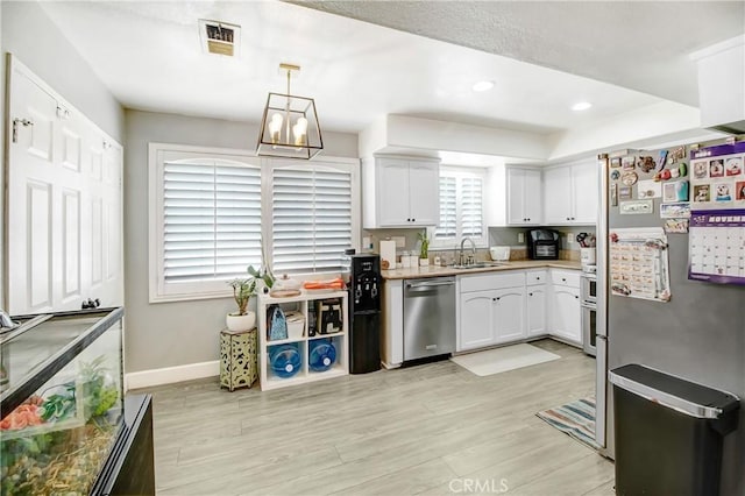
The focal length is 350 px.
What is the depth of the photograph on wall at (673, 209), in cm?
165.1
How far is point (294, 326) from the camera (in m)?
3.246
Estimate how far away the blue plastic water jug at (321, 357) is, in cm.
340.2
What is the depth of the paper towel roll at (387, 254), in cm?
396.1
